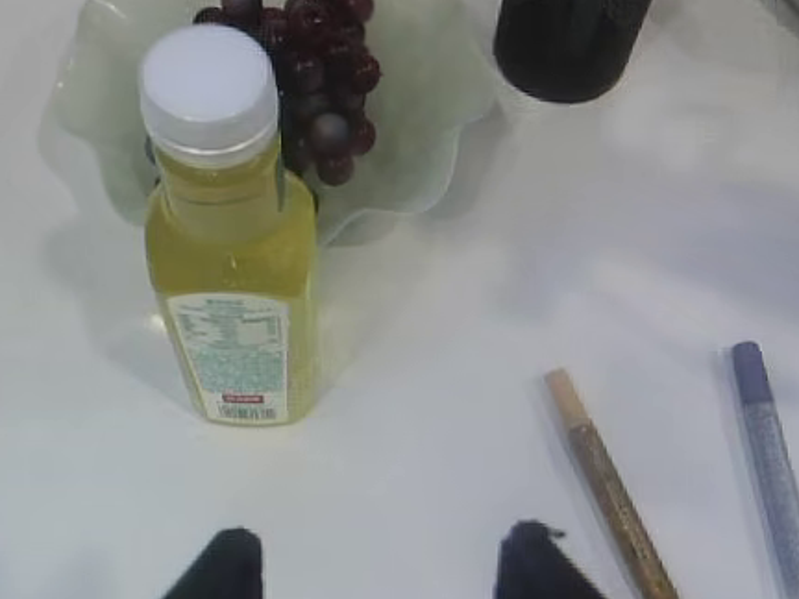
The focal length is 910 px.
(1) Give your best guess for how wide the bottle near x=233, y=224 is. Measure in cm.
Solution: About 6.0cm
